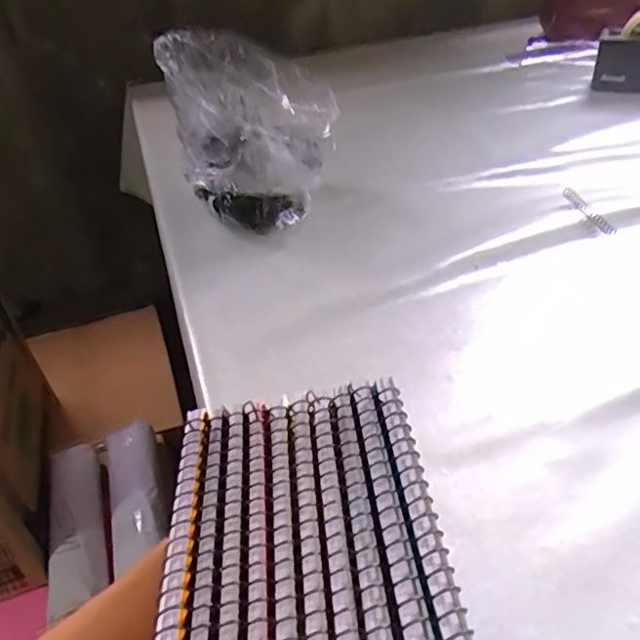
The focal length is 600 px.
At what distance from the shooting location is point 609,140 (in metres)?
0.957

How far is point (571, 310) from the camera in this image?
59.8cm

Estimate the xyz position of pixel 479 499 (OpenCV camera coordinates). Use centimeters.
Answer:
(11.4, 12.8, 42.6)

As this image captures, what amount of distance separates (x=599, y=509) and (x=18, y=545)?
0.699 m

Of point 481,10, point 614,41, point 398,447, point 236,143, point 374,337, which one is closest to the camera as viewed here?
point 398,447

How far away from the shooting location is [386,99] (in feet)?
4.068

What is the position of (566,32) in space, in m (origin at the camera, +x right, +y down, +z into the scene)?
(0.538, -0.627, 1.302)

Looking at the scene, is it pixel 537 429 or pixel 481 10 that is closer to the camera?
pixel 537 429

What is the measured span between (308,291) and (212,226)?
18.5 centimetres

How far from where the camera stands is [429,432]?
18.66 inches

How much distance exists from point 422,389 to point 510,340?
116 millimetres

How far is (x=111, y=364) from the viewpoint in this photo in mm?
1120

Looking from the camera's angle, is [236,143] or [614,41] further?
[614,41]

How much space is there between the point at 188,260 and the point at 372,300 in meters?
0.242

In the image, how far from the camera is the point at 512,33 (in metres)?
1.342

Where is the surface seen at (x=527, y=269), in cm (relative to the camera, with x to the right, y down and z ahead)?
(22.8, -5.5, 65.4)

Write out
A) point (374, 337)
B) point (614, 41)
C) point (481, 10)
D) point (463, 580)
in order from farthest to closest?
point (481, 10), point (614, 41), point (374, 337), point (463, 580)

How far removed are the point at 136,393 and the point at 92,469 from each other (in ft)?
0.799

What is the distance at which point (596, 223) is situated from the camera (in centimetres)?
71.3

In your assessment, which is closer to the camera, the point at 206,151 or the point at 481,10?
the point at 206,151

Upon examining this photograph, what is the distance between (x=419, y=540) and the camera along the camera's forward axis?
193 millimetres

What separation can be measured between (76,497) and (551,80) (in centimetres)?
118.5

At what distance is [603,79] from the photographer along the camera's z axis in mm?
1046
